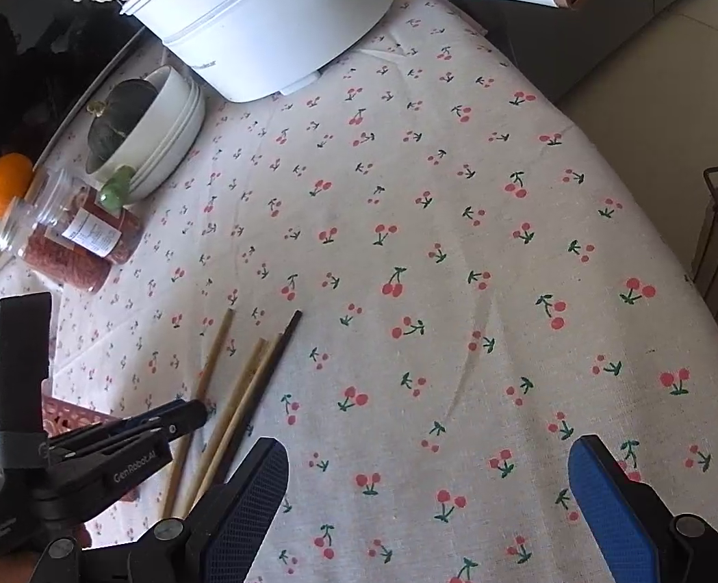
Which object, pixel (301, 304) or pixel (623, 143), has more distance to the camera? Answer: pixel (623, 143)
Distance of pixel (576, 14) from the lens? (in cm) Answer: 44.7
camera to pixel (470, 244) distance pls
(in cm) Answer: 21.7
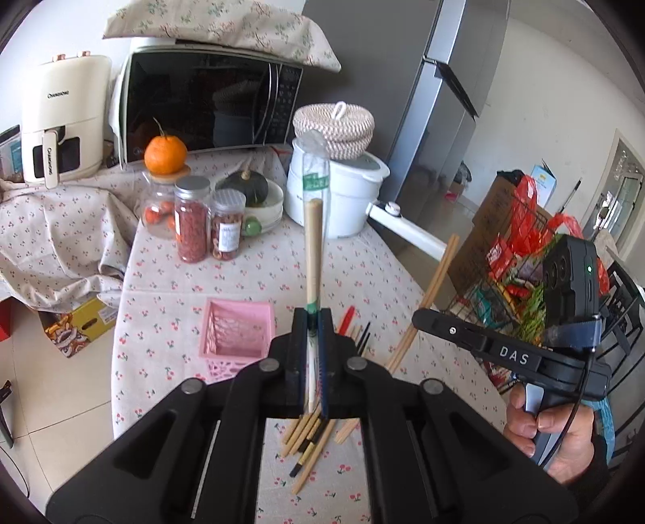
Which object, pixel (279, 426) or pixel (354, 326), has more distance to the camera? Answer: pixel (354, 326)
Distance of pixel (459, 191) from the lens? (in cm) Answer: 227.2
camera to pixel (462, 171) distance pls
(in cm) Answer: 214.8
